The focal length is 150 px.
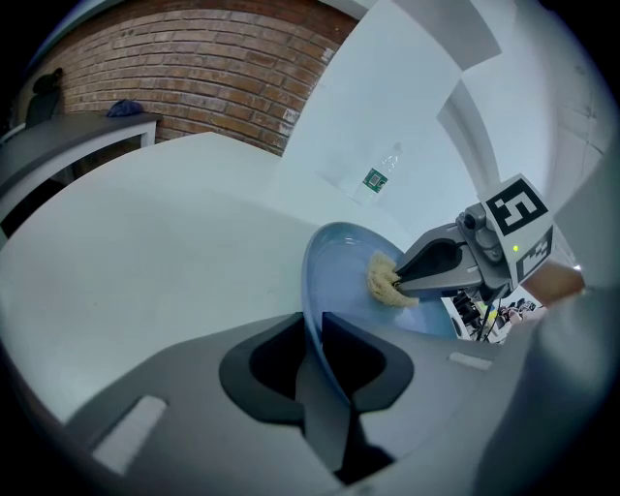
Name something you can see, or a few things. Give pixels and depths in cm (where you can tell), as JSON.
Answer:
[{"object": "sponge", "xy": [387, 282], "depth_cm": 15.9}, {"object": "brick wall", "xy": [195, 69]}]

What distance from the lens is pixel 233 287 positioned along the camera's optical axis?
3.99 inches

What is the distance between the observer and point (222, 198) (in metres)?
0.163

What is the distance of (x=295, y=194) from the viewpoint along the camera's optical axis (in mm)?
279

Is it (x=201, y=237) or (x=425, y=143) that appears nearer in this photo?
(x=201, y=237)

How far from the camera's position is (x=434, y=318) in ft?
0.513

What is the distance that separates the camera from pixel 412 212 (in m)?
0.593

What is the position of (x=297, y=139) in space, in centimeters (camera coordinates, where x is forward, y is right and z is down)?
(40.4, -4.6, -33.1)

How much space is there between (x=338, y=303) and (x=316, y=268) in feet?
0.131

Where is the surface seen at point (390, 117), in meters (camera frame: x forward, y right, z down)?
(0.354, 0.258, -0.417)

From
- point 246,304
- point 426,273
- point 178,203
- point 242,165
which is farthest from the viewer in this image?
point 242,165

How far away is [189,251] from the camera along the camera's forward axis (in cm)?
9.7

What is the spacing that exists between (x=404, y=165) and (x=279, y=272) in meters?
0.599

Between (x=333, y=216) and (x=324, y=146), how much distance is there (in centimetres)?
29.0

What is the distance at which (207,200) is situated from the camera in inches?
5.77

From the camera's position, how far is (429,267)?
0.161m

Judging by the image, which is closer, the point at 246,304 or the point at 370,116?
the point at 246,304

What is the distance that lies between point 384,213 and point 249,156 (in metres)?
0.524
